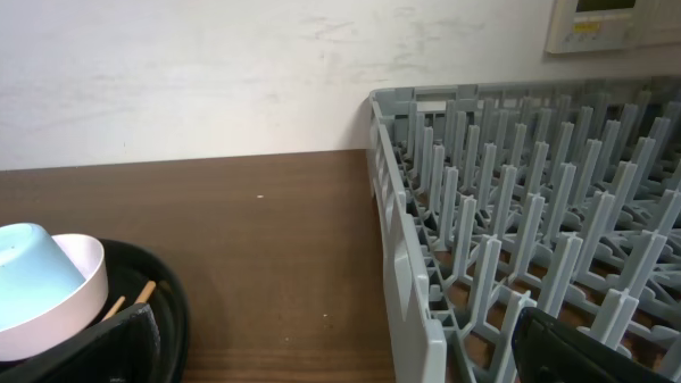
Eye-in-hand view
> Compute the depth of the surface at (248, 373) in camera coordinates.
Roughly 276 mm.
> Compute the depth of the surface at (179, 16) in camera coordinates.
Roughly 533 mm.
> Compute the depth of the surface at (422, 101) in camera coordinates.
Roughly 613 mm.
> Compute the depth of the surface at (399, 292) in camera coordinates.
Roughly 255 mm.
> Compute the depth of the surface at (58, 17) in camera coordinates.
Roughly 526 mm.
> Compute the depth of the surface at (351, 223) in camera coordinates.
Roughly 449 mm.
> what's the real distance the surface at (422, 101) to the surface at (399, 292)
Roughly 430 mm.
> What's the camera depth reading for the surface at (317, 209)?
Roughly 478 mm.
